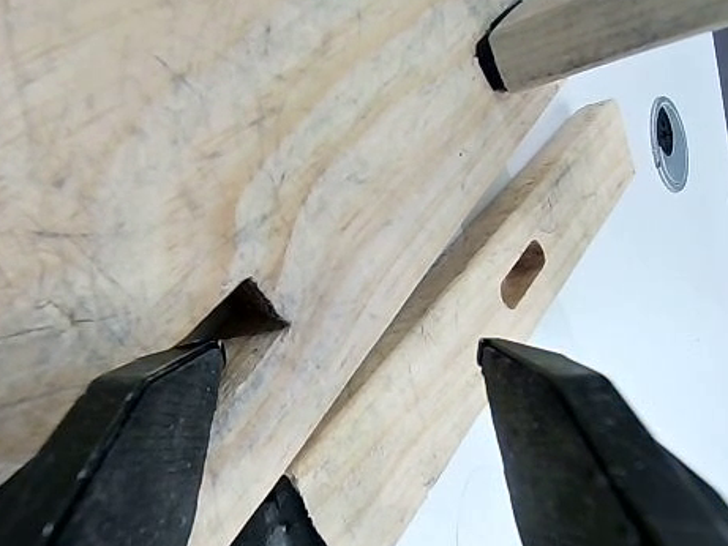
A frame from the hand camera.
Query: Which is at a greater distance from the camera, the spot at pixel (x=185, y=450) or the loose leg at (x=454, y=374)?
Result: The loose leg at (x=454, y=374) is the more distant one.
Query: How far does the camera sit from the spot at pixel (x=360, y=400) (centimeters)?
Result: Roughly 12.1cm.
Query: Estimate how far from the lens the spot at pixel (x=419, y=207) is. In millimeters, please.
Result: 138mm, roughly.
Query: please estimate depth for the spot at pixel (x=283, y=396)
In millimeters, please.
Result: The depth is 106mm.
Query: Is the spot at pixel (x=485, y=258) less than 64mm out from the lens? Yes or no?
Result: no
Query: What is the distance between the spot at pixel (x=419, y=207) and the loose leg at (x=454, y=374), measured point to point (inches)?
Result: That's roughly 2.0in.
